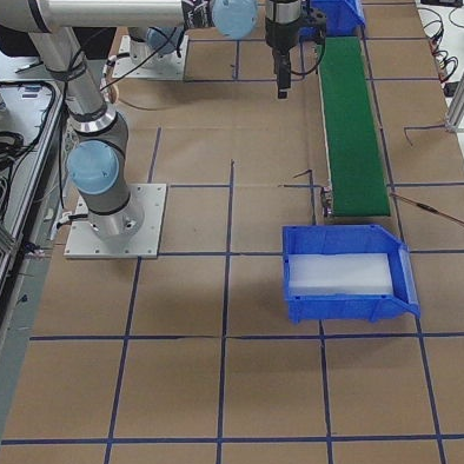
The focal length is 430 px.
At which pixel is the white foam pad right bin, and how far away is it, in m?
(307, 273), 1.113 m
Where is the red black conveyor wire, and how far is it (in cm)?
(423, 206), 125.3 cm
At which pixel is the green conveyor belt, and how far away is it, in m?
(357, 183), 1.211 m
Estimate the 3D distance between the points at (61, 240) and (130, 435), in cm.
57.7
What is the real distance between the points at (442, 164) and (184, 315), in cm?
90.0
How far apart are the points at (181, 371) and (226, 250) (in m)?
0.35
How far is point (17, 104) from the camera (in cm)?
244.9
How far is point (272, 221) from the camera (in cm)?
123.2
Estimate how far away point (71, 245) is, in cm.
118.4
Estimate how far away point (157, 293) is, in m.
1.12
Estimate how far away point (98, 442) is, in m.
0.94
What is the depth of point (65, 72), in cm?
93.5
